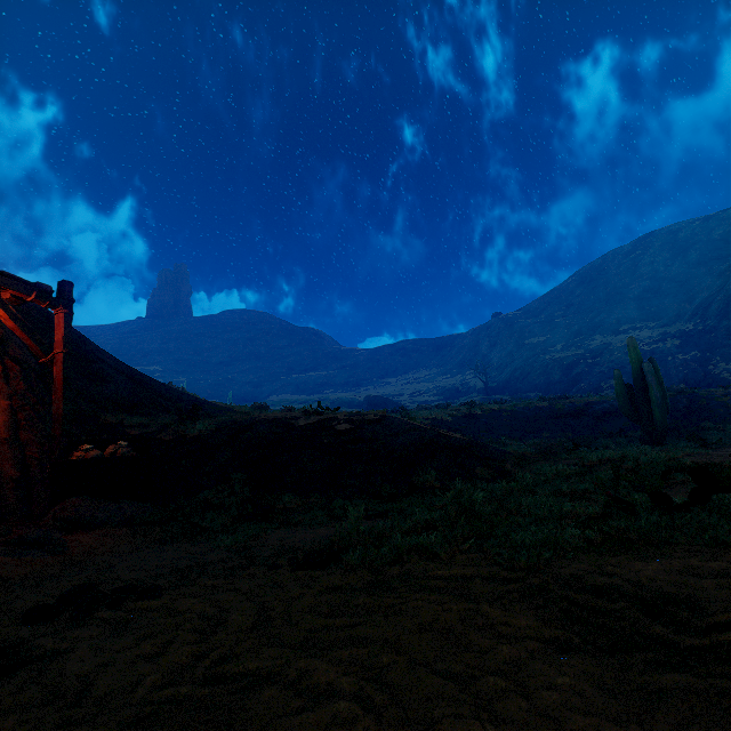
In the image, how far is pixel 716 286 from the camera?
48.7 metres

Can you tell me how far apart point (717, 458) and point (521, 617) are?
7.56 meters

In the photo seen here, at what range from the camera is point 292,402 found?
72.4 metres

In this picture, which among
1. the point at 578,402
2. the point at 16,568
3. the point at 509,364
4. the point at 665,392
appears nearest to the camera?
the point at 16,568

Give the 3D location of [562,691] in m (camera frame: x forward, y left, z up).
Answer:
(1.12, -0.60, -1.00)

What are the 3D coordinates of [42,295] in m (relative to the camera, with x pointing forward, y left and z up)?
(7.35, 6.49, 1.41)

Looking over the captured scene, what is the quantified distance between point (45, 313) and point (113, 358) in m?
2.21

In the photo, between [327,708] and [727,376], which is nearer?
[327,708]

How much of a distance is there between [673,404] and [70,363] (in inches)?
1018

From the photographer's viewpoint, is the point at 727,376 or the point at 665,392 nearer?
the point at 665,392

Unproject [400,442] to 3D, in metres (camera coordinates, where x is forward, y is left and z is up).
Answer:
(8.63, -0.82, -1.82)

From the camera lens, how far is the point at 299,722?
111 centimetres

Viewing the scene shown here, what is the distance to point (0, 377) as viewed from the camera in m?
7.83

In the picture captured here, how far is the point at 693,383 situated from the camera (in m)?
33.8

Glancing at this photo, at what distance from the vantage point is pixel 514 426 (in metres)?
20.1

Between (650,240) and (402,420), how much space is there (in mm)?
90879

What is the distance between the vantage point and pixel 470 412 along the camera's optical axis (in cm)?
2170

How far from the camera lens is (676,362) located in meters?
37.8

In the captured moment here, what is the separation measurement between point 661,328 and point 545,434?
44.6 m

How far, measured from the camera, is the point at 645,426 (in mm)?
13375

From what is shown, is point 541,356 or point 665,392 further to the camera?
point 541,356

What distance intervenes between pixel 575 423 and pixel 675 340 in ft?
111

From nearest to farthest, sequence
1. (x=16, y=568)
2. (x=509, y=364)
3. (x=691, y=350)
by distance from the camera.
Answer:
(x=16, y=568) < (x=691, y=350) < (x=509, y=364)
